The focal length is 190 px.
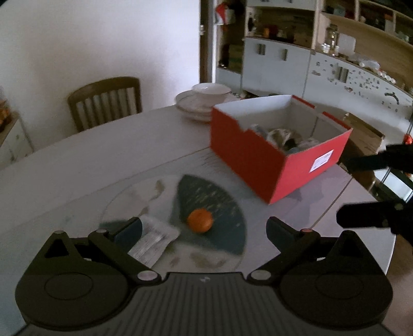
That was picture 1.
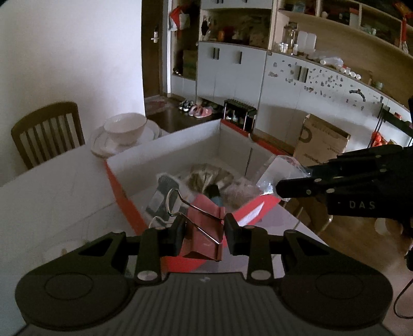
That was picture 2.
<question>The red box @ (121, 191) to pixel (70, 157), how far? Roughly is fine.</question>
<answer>approximately 367 millimeters</answer>
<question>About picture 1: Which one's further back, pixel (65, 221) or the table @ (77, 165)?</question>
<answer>the table @ (77, 165)</answer>
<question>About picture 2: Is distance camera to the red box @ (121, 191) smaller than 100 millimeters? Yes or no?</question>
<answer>no</answer>
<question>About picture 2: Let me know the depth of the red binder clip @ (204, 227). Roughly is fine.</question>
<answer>approximately 151 millimeters</answer>
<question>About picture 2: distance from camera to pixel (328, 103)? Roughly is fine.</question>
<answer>approximately 1406 millimeters</answer>
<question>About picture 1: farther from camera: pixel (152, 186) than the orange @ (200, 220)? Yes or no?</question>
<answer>yes</answer>
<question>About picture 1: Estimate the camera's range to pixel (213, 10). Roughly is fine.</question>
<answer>approximately 2252 millimeters</answer>
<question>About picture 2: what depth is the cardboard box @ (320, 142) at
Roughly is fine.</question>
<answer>approximately 1473 millimeters</answer>
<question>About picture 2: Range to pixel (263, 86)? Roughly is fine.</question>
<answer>approximately 1837 millimeters</answer>
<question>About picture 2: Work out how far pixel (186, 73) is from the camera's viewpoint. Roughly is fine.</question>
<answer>approximately 2579 millimeters</answer>
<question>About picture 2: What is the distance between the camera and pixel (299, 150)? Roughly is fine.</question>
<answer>approximately 1678 millimeters</answer>
